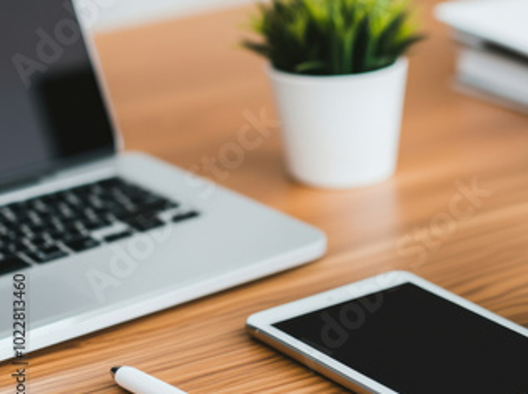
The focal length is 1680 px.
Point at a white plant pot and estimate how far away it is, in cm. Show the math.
Location: (342, 125)
Opposite edges: (283, 140), (400, 110)
Size in the image = √((400 - 283)² + (140 - 110)²) = 121 px
Physical size ≈ 6.6 cm
Distance = focal length · physical size / size in the image = 1680 · 6.6 / 121 = 91.6 cm
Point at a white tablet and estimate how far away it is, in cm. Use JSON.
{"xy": [433, 358], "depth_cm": 70.6}
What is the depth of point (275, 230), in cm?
83.3
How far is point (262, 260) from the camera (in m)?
0.80
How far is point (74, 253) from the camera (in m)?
0.81
